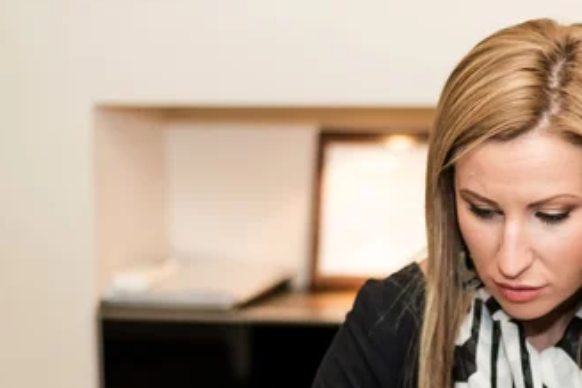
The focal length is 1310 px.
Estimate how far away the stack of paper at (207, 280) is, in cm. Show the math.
Opposite edges: (108, 283), (286, 282)
Actual size: about 35.7 cm
Apparent size = sqrt((286 - 108)^2 + (283 - 282)^2) = 178 px
Depth = focal length * actual size / apparent size = 1310 * 35.7 / 178 = 262.7 cm
